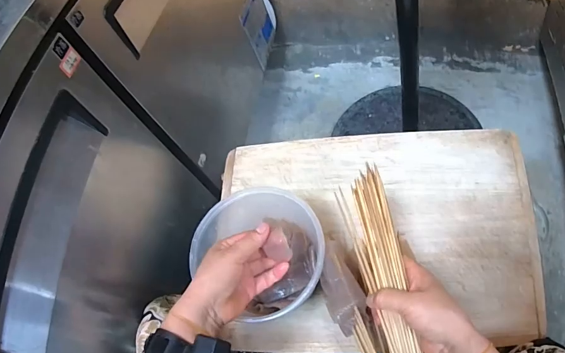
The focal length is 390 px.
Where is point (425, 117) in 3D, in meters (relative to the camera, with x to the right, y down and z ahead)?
(0.375, -0.163, 0.984)

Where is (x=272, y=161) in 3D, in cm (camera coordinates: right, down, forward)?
(-1.7, -2.5, 64.5)

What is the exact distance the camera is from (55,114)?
0.391m

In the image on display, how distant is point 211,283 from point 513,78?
114.7cm

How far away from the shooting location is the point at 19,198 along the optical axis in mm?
344

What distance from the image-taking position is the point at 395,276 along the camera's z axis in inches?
14.75

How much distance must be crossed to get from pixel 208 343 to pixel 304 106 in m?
0.945

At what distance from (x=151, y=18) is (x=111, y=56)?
0.114 m

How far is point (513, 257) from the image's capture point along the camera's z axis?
47.1 centimetres

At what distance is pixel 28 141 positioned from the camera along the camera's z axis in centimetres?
35.3

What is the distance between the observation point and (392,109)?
103.9cm

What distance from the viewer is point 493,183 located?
0.527m

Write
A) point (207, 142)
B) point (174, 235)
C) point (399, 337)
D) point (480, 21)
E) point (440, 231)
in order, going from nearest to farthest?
point (399, 337) < point (440, 231) < point (174, 235) < point (207, 142) < point (480, 21)

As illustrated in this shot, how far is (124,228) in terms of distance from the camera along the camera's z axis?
53.4 cm

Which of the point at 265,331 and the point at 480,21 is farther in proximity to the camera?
the point at 480,21

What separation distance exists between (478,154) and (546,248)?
1.577ft

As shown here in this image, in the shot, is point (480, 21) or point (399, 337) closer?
point (399, 337)

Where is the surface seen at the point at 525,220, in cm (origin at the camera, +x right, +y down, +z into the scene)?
(35.4, 5.8, 48.8)

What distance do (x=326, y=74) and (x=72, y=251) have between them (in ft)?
3.224

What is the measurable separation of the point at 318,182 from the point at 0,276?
46.1cm

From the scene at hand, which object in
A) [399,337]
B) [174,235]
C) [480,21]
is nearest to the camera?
[399,337]

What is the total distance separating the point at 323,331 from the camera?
19.58 inches
